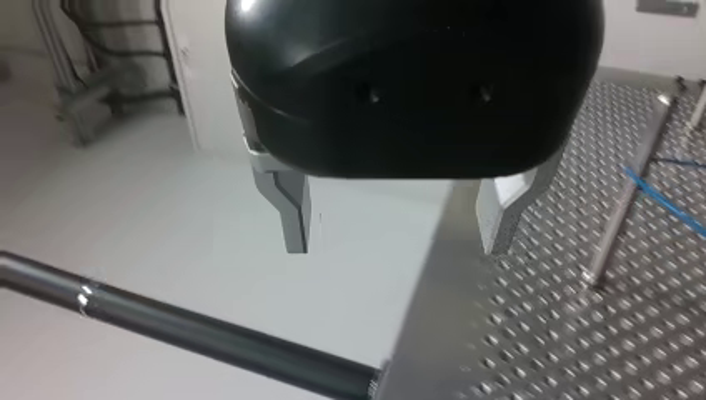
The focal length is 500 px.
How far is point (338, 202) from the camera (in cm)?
157.9
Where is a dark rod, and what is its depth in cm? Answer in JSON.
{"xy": [190, 327], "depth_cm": 39.6}
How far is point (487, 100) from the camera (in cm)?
8.2
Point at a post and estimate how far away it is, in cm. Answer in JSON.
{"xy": [621, 207], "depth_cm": 35.9}
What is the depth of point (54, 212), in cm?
153.4
